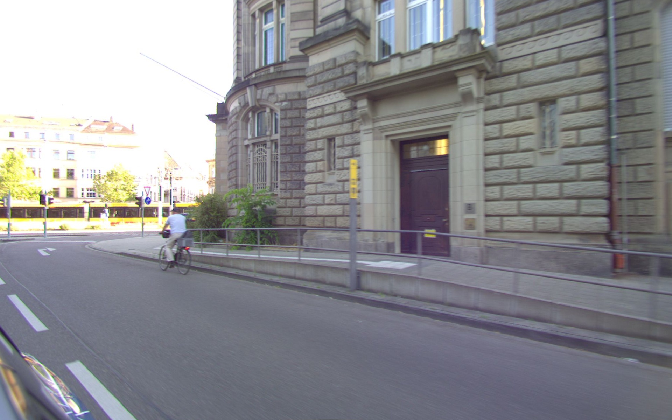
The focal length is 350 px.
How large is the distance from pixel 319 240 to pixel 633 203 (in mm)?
7670

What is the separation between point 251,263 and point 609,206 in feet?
25.5

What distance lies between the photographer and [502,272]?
22.5 feet

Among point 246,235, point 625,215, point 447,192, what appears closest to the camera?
point 625,215

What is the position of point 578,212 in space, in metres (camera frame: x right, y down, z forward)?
(4.97, 0.07, 7.02)

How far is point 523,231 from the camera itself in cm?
762

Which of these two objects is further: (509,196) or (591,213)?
(509,196)

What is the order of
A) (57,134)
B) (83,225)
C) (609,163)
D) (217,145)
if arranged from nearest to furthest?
1. (609,163)
2. (217,145)
3. (83,225)
4. (57,134)

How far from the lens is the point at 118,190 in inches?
2328

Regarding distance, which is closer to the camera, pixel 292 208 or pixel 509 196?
pixel 509 196

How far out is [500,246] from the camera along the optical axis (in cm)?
783

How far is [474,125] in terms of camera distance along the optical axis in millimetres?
8127

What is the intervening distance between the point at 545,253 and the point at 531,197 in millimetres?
1169

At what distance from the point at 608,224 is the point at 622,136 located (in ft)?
6.86

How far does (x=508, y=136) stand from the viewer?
7.80 meters

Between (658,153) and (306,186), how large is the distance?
857 centimetres

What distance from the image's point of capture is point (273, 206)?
14264mm

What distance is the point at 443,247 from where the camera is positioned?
937 cm

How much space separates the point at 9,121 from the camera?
6582cm

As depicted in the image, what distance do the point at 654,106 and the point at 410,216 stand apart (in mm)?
5617

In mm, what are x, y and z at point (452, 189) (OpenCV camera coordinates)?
(3216, -502, 9251)

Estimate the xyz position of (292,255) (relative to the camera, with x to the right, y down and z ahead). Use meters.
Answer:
(-1.17, 1.37, 10.52)
